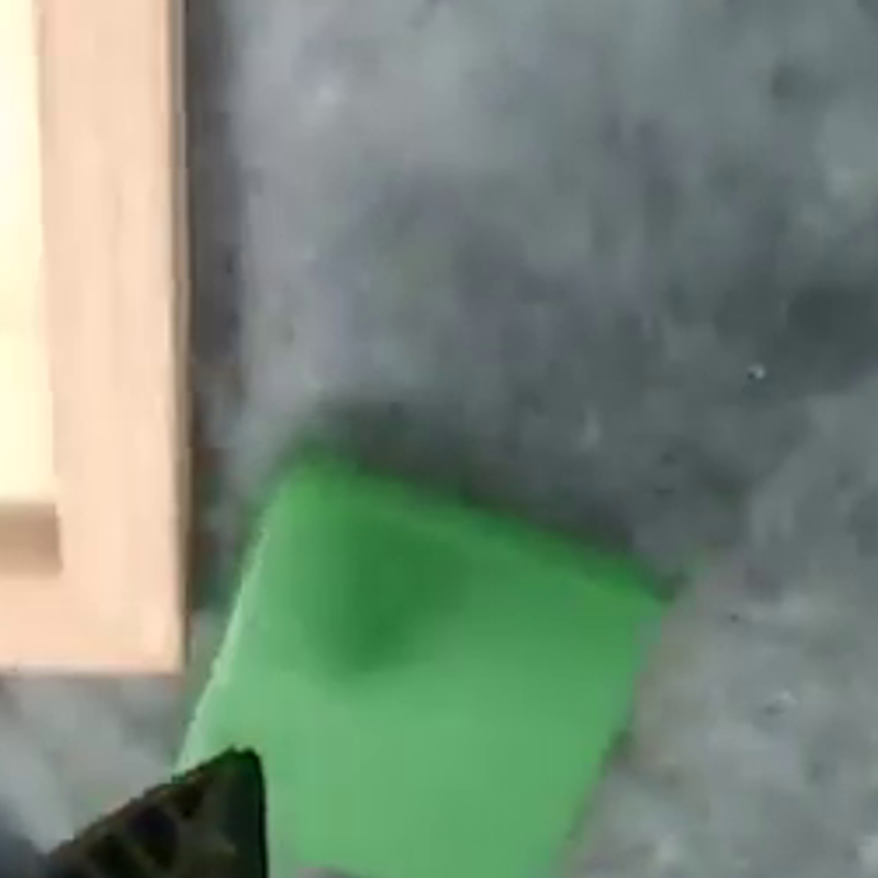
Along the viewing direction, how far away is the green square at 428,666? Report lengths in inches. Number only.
5.5

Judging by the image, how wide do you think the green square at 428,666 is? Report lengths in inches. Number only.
1.4

